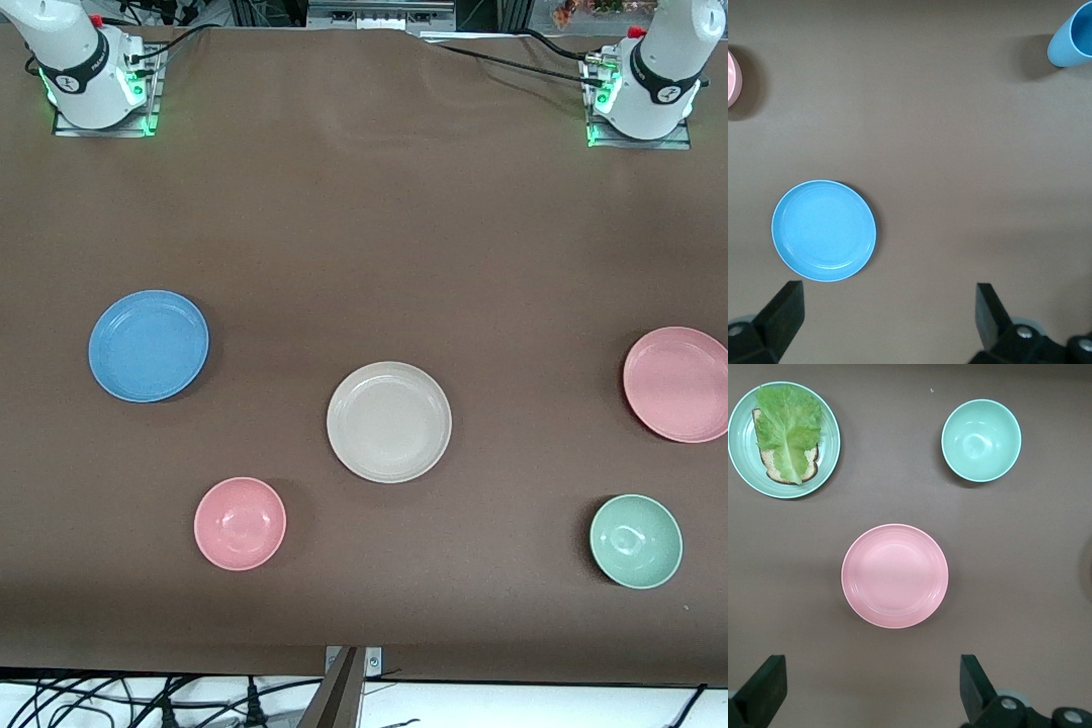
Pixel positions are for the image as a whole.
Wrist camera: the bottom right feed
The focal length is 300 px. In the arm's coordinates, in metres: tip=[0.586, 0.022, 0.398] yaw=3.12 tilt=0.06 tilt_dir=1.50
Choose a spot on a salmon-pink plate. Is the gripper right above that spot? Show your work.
Salmon-pink plate: pixel (895, 577)
Spot straight below the gripper: (888, 551)
Gap right in the picture ≈ 0.014 m
Gap up in the picture ≈ -0.049 m
Picture right, in the arm's axes = (cos(yaw), sin(yaw)) = (cos(3.12), sin(3.12)) = (-1.000, 0.022)
Picture up, in the arm's axes = (-sin(yaw), cos(yaw)) = (-0.022, -1.000)
Move = gap right × picture right + gap up × picture up = 0.014 × (-1.000, 0.022) + (-0.049) × (-0.022, -1.000) = (-0.013, 0.049) m
Target = tip + move = (0.586, 0.022) + (-0.013, 0.049) = (0.573, 0.071) m
Distance to move = √((-0.013)² + 0.049²) = 0.051 m
Lined up (within 0.02 m)? 0.051 ≥ 0.02, so no
